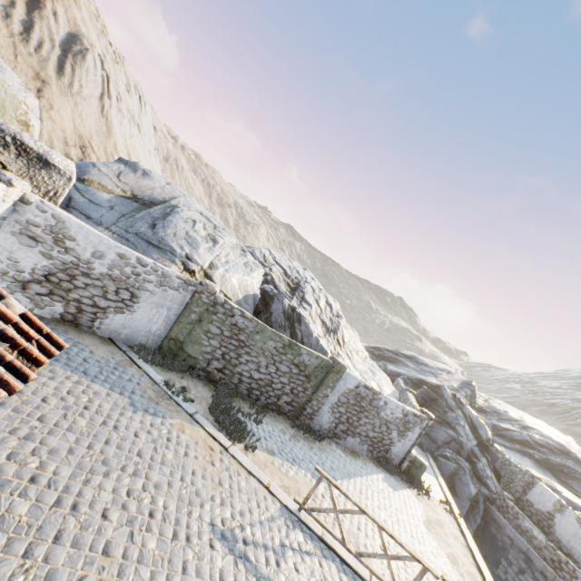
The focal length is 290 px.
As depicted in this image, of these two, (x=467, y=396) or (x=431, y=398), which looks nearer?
(x=431, y=398)

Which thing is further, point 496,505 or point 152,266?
point 496,505

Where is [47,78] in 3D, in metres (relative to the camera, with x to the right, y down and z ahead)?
(-20.35, -17.76, 24.34)

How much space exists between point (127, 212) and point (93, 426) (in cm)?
853

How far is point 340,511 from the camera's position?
23.9ft

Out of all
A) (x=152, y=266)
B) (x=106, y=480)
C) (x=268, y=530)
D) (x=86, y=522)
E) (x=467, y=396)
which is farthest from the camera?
(x=467, y=396)

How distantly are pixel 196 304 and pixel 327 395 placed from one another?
6611 mm

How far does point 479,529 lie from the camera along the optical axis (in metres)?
18.1

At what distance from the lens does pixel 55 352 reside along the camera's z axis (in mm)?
2748

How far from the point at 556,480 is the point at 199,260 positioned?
3335cm

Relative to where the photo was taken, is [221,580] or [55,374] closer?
[221,580]

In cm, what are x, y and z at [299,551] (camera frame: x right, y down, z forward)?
(19, 582, 647)

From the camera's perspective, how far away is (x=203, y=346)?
35.4 feet

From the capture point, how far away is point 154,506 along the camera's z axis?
5445mm

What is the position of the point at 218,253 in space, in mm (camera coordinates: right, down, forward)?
(-3307, -1685, 13312)

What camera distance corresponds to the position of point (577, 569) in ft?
46.4

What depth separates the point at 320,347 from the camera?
1451 cm

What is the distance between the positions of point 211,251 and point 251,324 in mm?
4120

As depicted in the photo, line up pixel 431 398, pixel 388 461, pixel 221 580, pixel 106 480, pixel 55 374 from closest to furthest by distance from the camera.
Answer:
pixel 221 580, pixel 106 480, pixel 55 374, pixel 388 461, pixel 431 398

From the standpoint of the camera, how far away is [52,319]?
28.8ft

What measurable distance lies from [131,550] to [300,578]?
3.47m

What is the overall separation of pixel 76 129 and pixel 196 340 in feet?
87.1

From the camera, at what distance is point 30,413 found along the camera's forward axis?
18.5 ft
